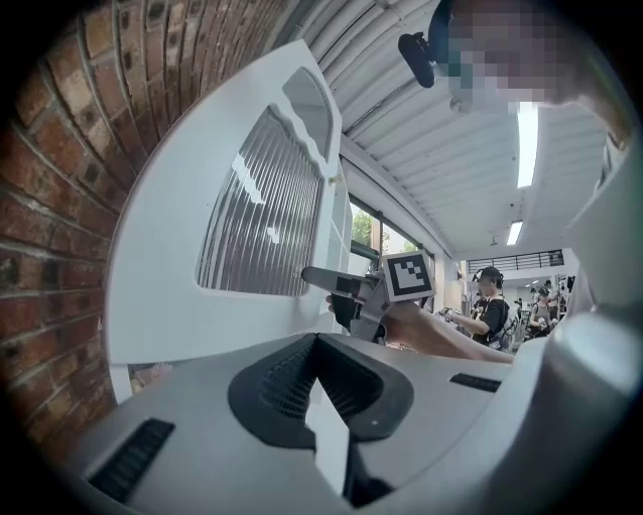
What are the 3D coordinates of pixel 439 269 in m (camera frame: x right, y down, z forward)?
(3.280, 0.338, 3.584)

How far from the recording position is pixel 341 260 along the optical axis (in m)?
0.732

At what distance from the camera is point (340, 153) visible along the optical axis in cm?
144.0

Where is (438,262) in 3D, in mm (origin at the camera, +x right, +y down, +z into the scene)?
(3294, 144, 3645)

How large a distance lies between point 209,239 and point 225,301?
64mm

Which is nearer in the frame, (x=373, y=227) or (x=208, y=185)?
(x=208, y=185)

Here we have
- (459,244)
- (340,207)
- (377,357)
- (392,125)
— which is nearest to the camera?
(377,357)

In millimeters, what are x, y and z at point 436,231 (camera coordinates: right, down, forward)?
(2643, -600, 2968)

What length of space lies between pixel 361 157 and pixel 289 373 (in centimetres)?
191.3

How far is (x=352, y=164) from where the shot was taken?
5.130ft

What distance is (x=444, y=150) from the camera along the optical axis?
1233 millimetres

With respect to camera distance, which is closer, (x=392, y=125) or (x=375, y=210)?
(x=392, y=125)

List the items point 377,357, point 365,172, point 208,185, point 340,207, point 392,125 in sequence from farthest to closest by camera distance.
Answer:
point 365,172 → point 392,125 → point 340,207 → point 208,185 → point 377,357

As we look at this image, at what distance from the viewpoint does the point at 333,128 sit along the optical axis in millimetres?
357

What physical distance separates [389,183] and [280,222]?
6.809ft

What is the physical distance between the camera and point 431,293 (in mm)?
163

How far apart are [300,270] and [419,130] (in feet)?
6.199

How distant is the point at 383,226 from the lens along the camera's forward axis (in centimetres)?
236.7

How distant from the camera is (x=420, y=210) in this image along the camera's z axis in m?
2.401

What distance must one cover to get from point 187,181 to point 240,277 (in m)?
0.103

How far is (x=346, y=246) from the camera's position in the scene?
997mm

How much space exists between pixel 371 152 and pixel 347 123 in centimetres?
46.8

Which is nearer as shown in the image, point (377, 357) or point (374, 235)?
point (377, 357)
